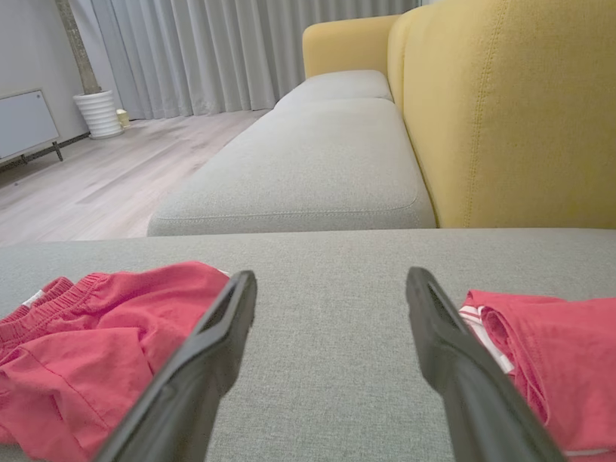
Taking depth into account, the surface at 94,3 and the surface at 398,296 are 4.40 m apart.
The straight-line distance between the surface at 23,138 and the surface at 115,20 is 1.86 m.
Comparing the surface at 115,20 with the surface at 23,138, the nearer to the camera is the surface at 23,138.
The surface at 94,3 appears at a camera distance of 3.57 m.
